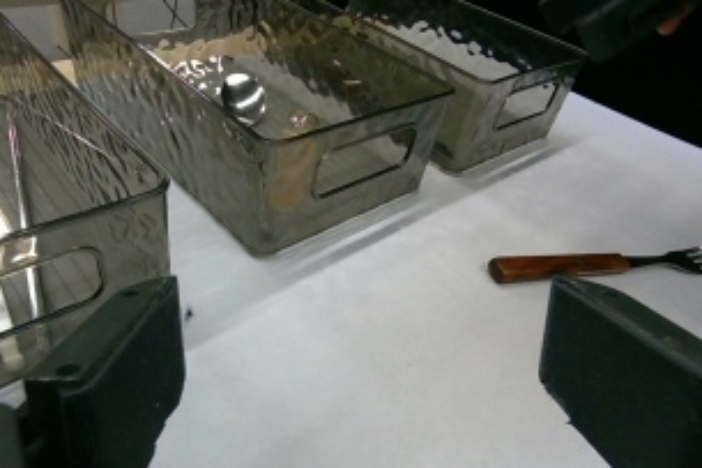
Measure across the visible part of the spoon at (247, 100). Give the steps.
Actual span ≈ 3.9 cm
Opposite edges: (225, 78), (261, 114)
Span in pixels = √((261 − 225)² + (114 − 78)²) = 51 px
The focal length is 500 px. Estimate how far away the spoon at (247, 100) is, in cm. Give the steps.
Depth = focal length × actual span / span in pixels = 500 × 3.9 / 51 = 38.2 cm
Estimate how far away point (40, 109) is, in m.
0.31
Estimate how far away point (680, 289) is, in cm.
32.8
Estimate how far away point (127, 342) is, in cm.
7.3
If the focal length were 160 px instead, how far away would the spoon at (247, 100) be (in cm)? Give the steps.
Depth = focal length × actual span / span in pixels = 160 × 3.9 / 51 = 12.2 cm
